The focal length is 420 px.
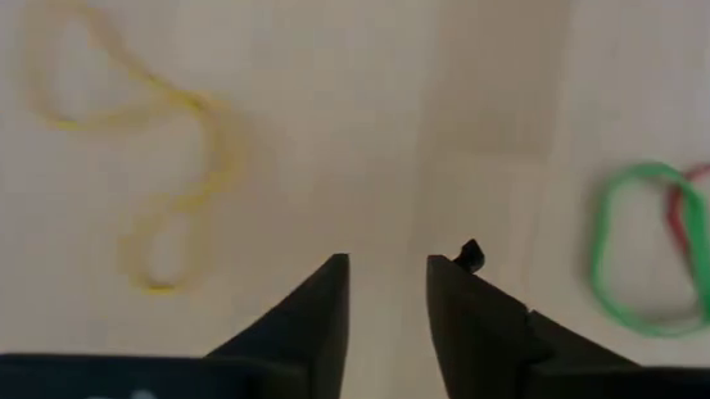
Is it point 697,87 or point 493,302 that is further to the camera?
point 697,87

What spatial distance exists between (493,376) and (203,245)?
11.8cm

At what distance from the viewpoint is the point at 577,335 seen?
6.6 centimetres

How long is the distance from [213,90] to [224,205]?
42 millimetres

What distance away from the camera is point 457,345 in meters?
0.083

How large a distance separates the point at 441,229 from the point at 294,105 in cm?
7.1

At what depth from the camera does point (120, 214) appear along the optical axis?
151mm

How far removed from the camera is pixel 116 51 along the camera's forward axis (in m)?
0.145

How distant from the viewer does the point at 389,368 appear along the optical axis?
0.162 meters

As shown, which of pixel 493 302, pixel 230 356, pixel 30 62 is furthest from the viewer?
pixel 30 62

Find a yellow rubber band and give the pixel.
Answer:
(191, 100)

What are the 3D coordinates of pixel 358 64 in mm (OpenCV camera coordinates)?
(1, -48, 149)

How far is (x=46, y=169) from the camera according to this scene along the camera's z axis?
148 mm

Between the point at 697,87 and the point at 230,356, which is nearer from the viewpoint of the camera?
the point at 230,356

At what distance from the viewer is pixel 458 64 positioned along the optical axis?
15.1 centimetres

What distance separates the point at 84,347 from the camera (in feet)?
0.512

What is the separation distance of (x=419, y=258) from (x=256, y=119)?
0.079 metres

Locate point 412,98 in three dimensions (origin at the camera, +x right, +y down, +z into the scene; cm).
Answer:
(2.1, -3.7, 15.1)
